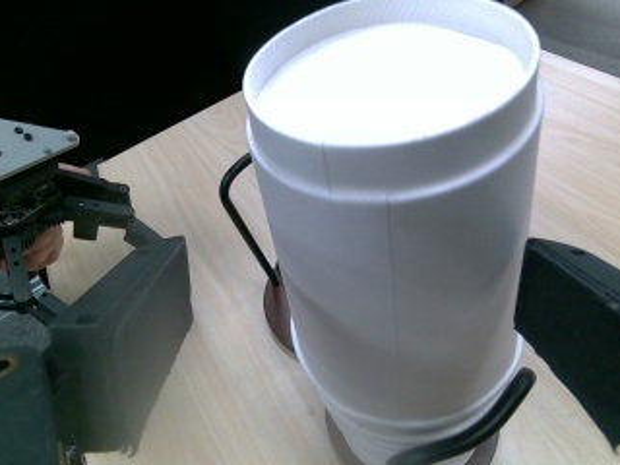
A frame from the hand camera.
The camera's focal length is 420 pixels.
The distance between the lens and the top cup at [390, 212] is 93 mm.
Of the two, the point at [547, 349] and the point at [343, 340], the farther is the point at [343, 340].
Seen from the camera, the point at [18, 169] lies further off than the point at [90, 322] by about 182 mm.
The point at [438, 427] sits 150 mm from the camera.
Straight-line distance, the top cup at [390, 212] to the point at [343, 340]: 53 mm.
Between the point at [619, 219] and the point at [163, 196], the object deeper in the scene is the point at [163, 196].
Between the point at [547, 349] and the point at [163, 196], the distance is 435 mm.
